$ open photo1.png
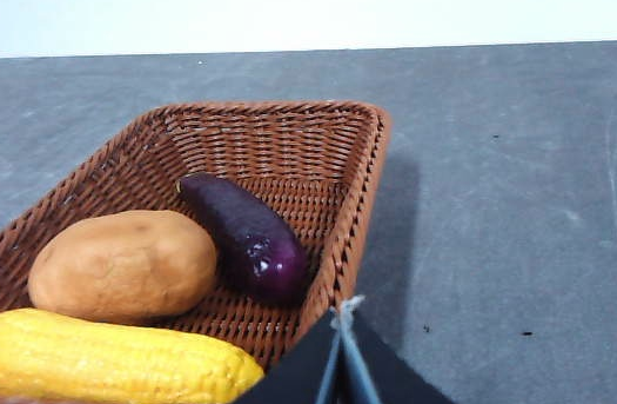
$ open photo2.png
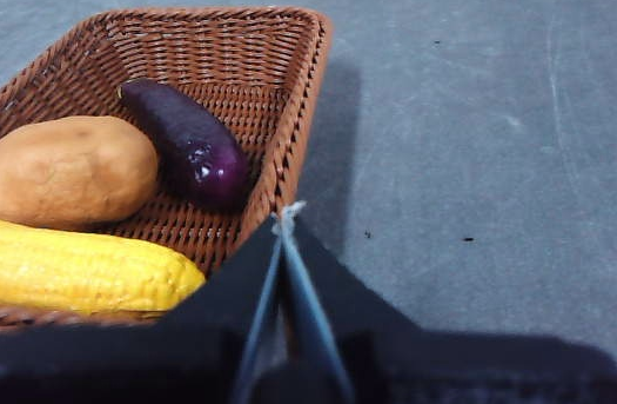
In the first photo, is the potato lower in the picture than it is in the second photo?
Yes
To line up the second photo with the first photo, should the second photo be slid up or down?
Down
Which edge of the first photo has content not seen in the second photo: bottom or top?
Top
